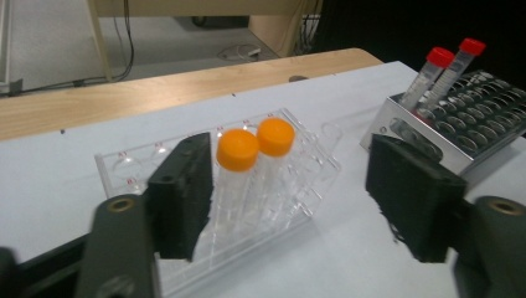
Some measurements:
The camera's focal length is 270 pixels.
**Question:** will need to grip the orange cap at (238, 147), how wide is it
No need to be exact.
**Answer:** About 2 centimeters.

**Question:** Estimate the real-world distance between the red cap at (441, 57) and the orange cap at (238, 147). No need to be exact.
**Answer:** About 23 centimeters.

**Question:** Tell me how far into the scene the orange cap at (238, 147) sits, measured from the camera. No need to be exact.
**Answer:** About 13 centimeters.

